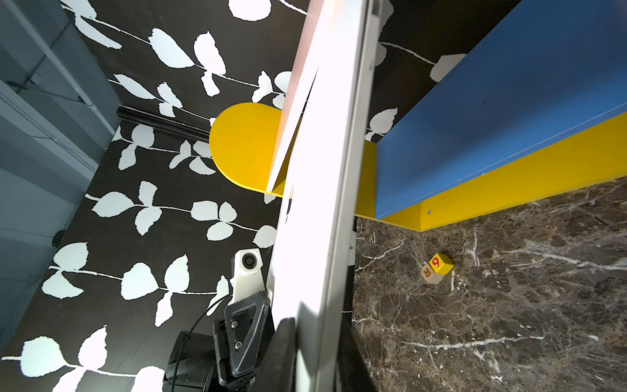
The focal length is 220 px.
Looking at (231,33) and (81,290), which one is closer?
(231,33)

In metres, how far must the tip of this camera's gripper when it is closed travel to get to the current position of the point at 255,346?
0.164

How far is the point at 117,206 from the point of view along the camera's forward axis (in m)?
0.707

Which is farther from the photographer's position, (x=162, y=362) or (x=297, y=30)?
(x=162, y=362)

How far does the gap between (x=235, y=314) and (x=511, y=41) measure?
48.1cm

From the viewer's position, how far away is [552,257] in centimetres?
31.8

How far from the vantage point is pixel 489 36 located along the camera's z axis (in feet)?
1.081

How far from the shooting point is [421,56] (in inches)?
18.97

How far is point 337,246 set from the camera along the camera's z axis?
2.95 inches

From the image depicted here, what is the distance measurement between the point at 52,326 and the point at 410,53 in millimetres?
1102

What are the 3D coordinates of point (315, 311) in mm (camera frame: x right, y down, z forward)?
(2, 36, 76)

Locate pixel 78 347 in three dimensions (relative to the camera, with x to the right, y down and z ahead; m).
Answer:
(-0.624, 0.365, 0.588)

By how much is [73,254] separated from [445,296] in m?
0.996

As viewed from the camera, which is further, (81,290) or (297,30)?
(81,290)

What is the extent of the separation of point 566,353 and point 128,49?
3.333 feet

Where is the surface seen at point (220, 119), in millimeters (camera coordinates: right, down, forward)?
(-193, -165, 473)

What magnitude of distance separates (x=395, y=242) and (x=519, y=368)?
1.151 feet

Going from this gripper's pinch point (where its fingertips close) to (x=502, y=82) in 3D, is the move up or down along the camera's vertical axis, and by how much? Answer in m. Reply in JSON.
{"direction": "up", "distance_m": 0.201}

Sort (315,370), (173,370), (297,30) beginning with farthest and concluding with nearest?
(297,30)
(173,370)
(315,370)

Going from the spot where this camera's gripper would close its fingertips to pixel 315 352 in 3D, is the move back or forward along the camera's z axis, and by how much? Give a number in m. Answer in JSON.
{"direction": "back", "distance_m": 0.024}

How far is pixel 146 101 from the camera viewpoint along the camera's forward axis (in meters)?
0.743

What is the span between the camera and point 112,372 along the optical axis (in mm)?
595

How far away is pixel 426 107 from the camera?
43.0 centimetres

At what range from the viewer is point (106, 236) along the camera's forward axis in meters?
0.676

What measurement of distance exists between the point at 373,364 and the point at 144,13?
100.7 centimetres

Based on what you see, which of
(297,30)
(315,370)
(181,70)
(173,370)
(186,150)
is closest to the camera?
(315,370)

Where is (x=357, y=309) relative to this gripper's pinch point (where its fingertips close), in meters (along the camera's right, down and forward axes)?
(0.164, 0.302, 0.672)
